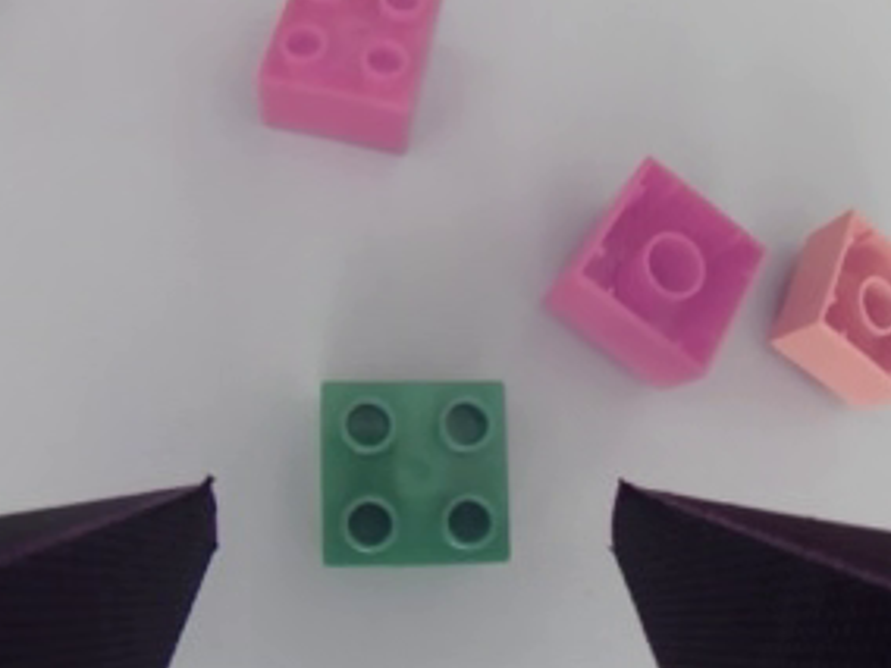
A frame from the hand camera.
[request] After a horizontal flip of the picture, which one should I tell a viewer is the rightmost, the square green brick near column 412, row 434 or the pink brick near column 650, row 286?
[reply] the square green brick
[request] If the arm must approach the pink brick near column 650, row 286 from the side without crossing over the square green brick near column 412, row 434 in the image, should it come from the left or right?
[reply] right
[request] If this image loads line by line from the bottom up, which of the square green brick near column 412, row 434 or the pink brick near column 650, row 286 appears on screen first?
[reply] the square green brick
